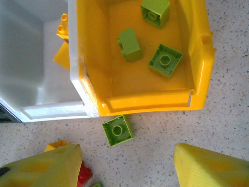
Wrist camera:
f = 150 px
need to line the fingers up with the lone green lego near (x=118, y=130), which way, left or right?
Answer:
left
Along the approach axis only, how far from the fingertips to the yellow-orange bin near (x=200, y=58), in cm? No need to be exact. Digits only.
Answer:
6
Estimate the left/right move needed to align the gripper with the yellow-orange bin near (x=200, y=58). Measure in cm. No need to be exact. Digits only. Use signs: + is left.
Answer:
-6
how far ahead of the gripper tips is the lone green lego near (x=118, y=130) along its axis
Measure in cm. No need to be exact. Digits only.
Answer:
9
